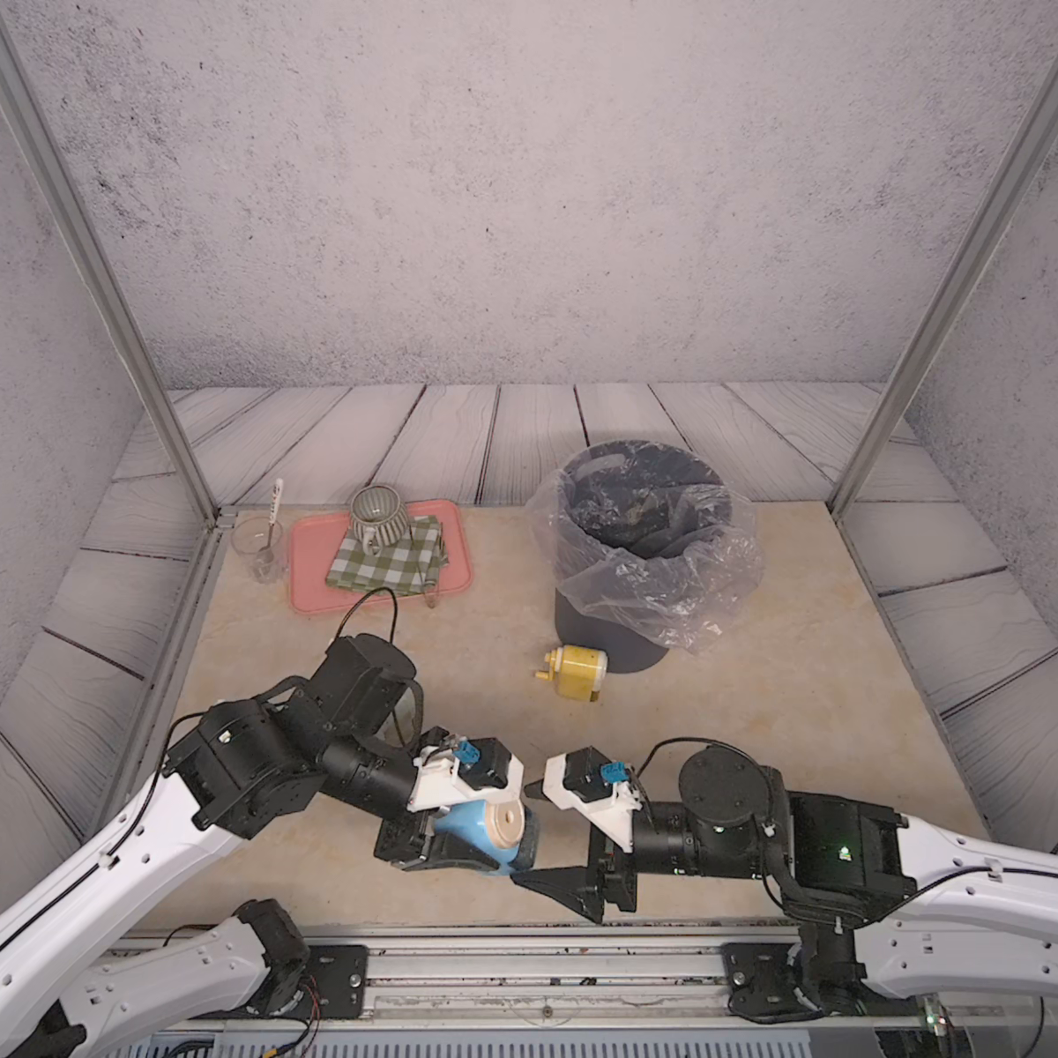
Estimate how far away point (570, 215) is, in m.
0.885
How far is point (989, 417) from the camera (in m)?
0.905
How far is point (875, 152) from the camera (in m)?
0.827
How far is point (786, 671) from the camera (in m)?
1.011
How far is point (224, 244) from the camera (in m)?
0.911
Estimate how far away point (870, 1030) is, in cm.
71.2
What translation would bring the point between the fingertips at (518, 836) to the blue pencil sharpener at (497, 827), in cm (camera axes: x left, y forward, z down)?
2.0, -3.9, -2.4
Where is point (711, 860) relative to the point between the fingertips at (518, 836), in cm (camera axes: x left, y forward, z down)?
-14.5, -7.9, -1.5
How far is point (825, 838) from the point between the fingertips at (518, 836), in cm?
24.8
